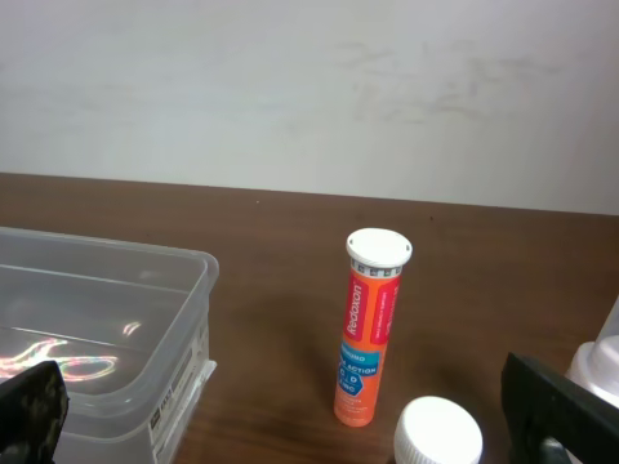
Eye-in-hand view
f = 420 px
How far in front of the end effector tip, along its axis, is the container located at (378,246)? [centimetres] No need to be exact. 13 centimetres along the approach axis.
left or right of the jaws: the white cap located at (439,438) I'm going with right.
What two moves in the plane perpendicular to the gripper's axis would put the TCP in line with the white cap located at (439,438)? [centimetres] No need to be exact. Go 6 centimetres right and 6 centimetres down.
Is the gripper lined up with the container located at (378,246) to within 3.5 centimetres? No
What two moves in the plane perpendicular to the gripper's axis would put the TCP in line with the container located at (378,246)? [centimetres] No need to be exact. Go 6 centimetres right and 3 centimetres down.
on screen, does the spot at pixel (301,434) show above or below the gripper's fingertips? The spot at pixel (301,434) appears below the gripper's fingertips in the photo.
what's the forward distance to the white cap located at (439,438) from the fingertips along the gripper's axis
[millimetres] The white cap located at (439,438): 33 millimetres.
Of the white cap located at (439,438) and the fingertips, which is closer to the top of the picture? The fingertips are closer to the top edge than the white cap located at (439,438).
